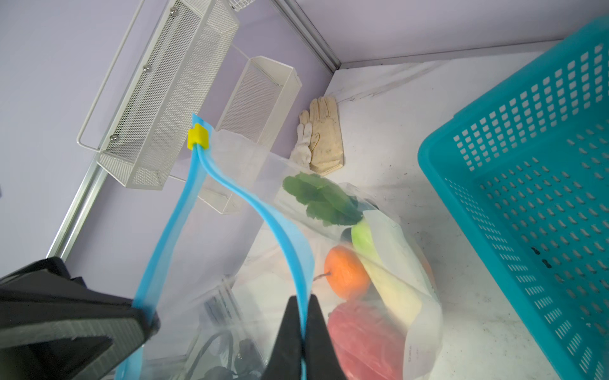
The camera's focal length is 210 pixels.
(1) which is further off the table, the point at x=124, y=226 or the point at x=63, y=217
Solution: The point at x=63, y=217 is higher.
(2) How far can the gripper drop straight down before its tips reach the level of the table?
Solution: The drop is 30.9 centimeters.
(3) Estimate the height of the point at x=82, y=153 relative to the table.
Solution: It's 42.0 centimeters up.
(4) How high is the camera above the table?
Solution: It's 38.8 centimeters up.
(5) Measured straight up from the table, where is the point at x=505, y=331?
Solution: It's 0.0 centimeters up.
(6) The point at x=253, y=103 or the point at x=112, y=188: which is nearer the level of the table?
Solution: The point at x=253, y=103 is lower.
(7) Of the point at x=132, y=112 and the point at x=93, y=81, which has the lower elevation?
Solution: It's the point at x=132, y=112.
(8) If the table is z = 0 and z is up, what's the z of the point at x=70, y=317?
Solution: It's 37.5 centimeters up.
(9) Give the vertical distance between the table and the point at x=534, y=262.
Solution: It's 0.0 centimeters up.
